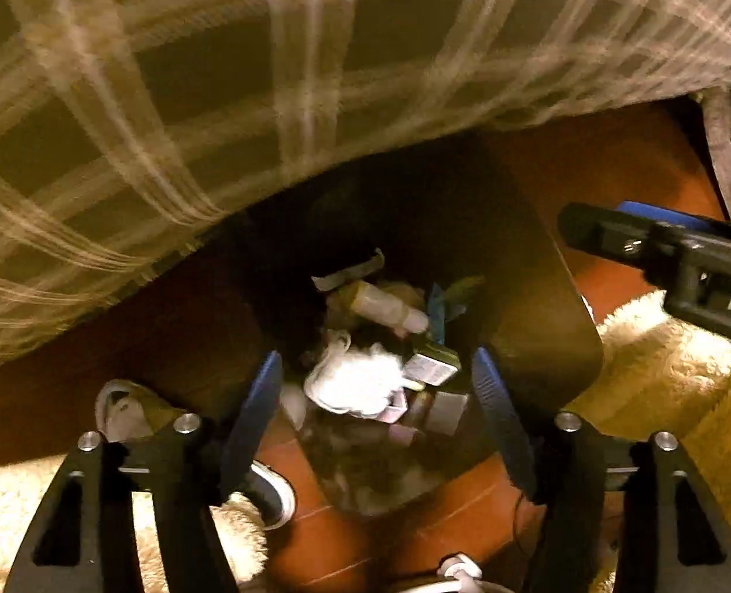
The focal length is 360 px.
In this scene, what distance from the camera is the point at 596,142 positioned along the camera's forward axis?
487mm

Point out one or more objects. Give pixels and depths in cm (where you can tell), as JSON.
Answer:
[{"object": "trash bin", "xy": [549, 328], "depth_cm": 21.2}, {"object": "yarn ball", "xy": [356, 381]}]

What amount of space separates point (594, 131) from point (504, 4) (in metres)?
0.609

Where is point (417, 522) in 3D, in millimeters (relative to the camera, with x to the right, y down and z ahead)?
(56, 268, 362)

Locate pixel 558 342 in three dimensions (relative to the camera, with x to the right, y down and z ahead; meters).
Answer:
(0.124, 0.033, 0.208)

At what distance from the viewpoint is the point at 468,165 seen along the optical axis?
0.745 feet

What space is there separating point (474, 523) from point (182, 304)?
0.427 meters

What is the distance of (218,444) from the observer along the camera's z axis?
77 mm

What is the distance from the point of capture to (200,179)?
0.284 ft

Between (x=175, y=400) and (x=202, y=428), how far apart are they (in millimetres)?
314

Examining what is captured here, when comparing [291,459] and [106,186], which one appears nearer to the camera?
[106,186]

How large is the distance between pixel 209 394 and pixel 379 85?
0.347 meters

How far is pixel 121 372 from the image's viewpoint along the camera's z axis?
0.330 meters

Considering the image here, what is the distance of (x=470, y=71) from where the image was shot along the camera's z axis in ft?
0.284

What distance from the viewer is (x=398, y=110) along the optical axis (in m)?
0.097

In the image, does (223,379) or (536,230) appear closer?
(536,230)

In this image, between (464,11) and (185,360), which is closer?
(464,11)

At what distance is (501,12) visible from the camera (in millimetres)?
62
